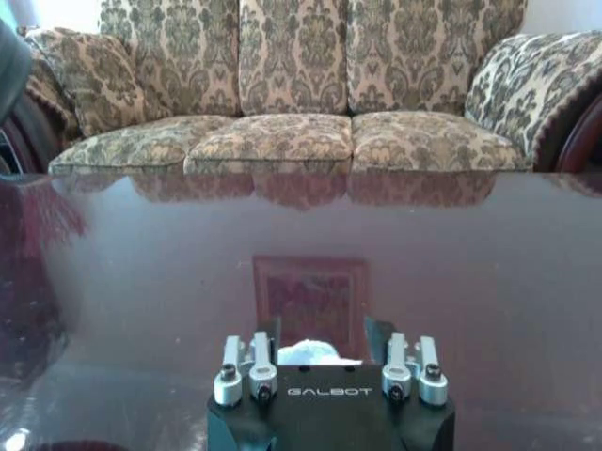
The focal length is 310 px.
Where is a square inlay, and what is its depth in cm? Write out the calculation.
Pixel: (309, 290)
Edge pixels: (256, 305), (369, 309)
Span in pixels = sqrt((369 - 256)**2 + (309 - 305)**2) = 113 px
Physical span ~ 11.3 cm
Distance from the camera = focal length * physical span / span in pixels = 310 * 11.3 / 113 = 31.0 cm
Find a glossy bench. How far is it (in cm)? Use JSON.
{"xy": [469, 283], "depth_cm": 32.7}
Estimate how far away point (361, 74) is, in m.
1.41
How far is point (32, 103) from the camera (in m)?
1.11
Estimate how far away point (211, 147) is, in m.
1.02
